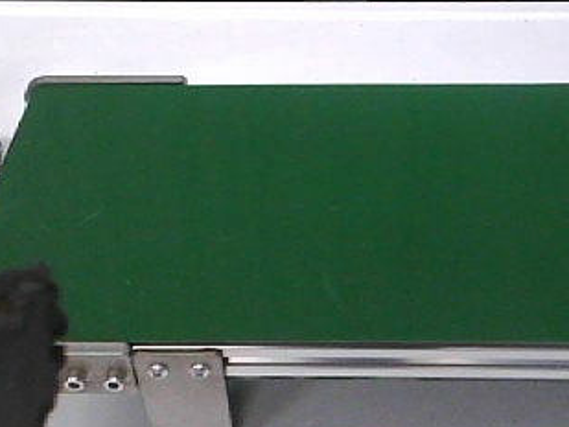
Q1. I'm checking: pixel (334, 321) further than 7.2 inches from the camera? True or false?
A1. True

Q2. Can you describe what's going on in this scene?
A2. The view looks down on what appears to be a conveyor with nothing resting on it. A metal frame with screws and a bracket runs along the near side, and a pale surface lies beyond the far side. A dark, blurry shape juts in at the lower left.

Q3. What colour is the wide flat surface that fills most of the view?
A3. Dark green.

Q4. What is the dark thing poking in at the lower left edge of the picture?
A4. It looks like a dark, rough-edged part of the gripper that is holding or carrying the camera.

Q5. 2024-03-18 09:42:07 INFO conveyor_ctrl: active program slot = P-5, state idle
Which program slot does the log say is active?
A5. The log gives the active program slot as P-5.

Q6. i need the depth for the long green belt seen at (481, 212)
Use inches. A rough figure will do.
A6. 15

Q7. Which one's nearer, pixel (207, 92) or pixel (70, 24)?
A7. pixel (207, 92)

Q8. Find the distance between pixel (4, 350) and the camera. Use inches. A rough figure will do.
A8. 4

